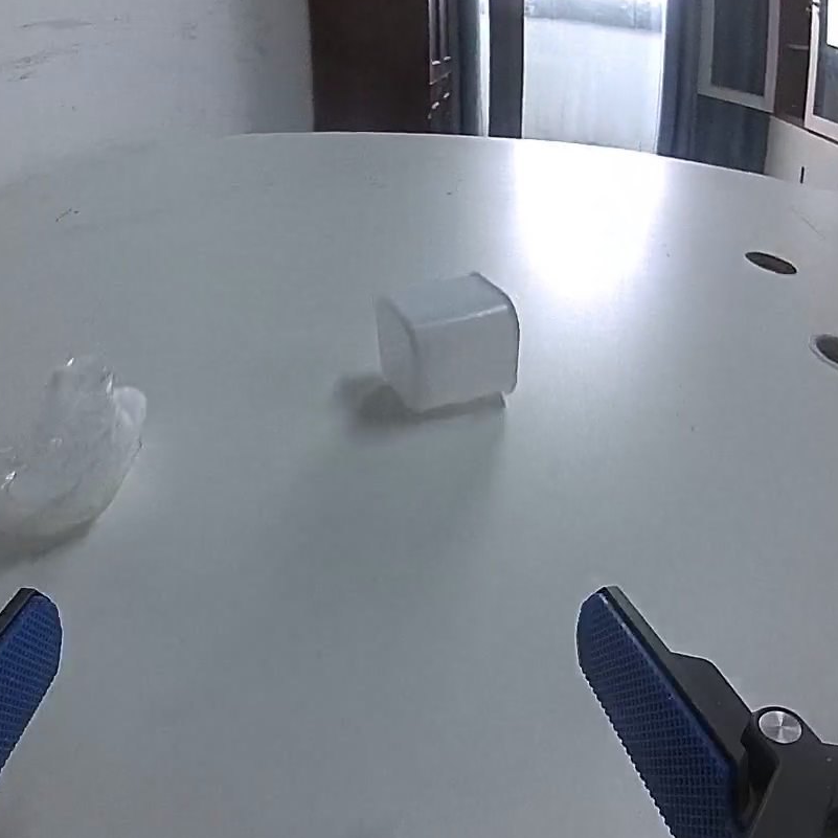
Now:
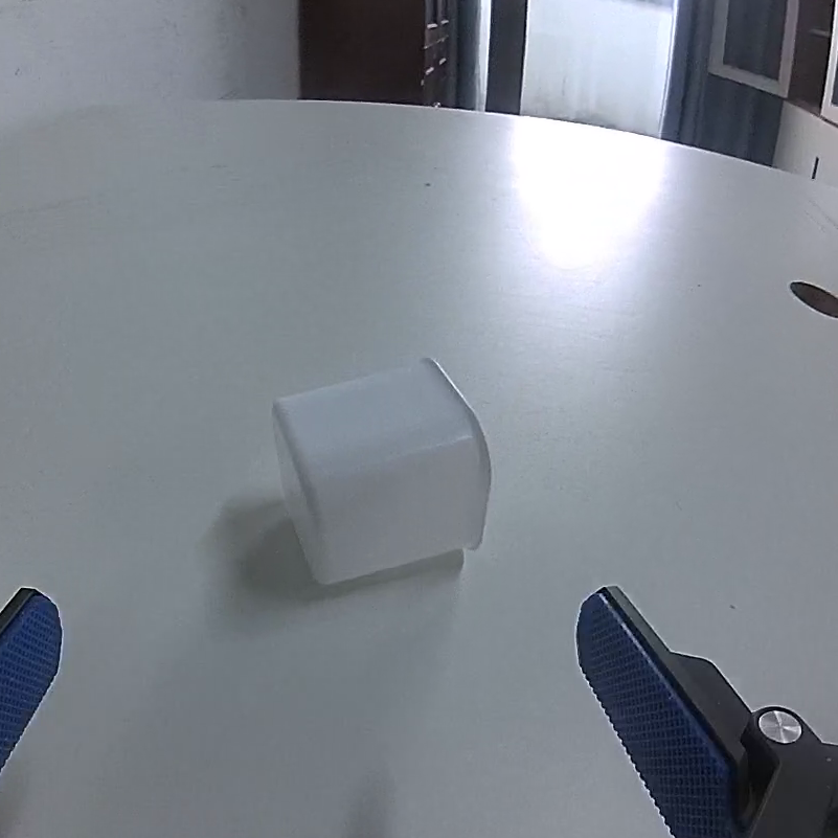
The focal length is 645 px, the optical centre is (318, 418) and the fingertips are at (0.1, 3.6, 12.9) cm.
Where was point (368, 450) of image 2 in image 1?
[446, 314]
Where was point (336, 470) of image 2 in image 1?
[429, 323]
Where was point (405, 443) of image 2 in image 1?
[469, 310]
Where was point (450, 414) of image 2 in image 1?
[494, 296]
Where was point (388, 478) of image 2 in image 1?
[461, 327]
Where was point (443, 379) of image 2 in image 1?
[486, 281]
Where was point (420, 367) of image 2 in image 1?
[469, 277]
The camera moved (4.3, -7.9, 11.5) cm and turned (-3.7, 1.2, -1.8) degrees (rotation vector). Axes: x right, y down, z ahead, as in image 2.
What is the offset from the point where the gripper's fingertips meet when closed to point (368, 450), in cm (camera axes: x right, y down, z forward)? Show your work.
Same point in image 1: (446, 314)
Lens distortion: small
Without the rotation = (446, 314) rotated by (3.7, -1.2, 1.8) degrees = (437, 275)
Parallax in y = 275 - 450 = -175 px
Pixels from centre = 275 - 418 = -143 px
Depth = (focal length * move down - pixels from centre * move ahead) / parallax = (645 * (-7.9) - (-143) * 11.5) / (-175) = (-5095.5 - (-1644.5)) / (-175) = -3451 / (-175) = 19.7 cm
Right of the camera = (x - centre x) * depth / focal length = (368 - 318) * 19.7 / 645 = 1.5 cm
Down from the camera = (y - centre y) * depth / focal length = (450 - 418) * 19.7 / 645 = 1.0 cm
Offset = (right, down, depth) - fingertips = (1.5, 1.0, 19.7) - (0.1, 3.6, 12.9) = (1.4, -2.6, 6.8) cm
Between the fingers? no
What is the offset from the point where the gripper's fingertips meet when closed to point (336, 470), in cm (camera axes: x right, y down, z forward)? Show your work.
Same point in image 1: (429, 323)
Lens distortion: small
Without the rotation = (429, 323) rotated by (3.7, -1.2, 1.8) degrees = (420, 284)
Parallax in y = 284 - 470 = -186 px
Pixels from centre = 284 - 418 = -134 px
Depth = (focal length * move down - pixels from centre * move ahead) / parallax = (645 * (-7.9) - (-134) * 11.5) / (-186) = (-5095.5 - (-1541)) / (-186) = -3554.5 / (-186) = 19.1 cm
Right of the camera = (x - centre x) * depth / focal length = (336 - 318) * 19.1 / 645 = 0.5 cm
Down from the camera = (y - centre y) * depth / focal length = (470 - 418) * 19.1 / 645 = 1.5 cm
Offset = (right, down, depth) - fingertips = (0.5, 1.5, 19.1) - (0.1, 3.6, 12.9) = (0.4, -2.1, 6.2) cm
Between the fingers? no
